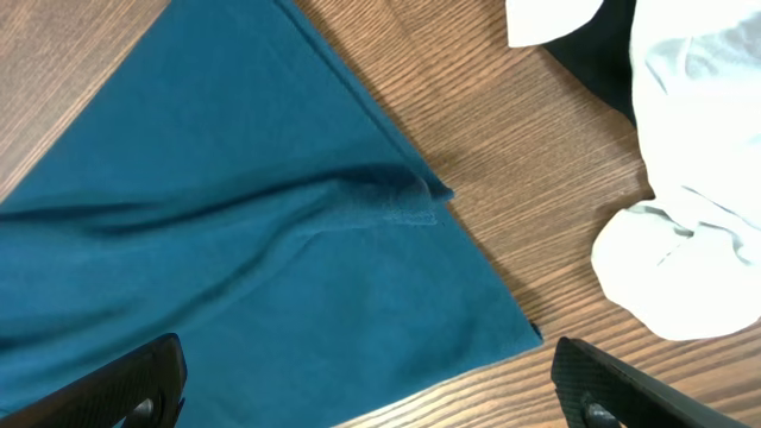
Suppose the image is cut down the middle and the two halves trade places. Would the part of the blue cloth at [226, 215] then sit in the left-hand half?
no
Does the left side of the frame lie nearer to the blue cloth at [226, 215] than the right side does?
yes
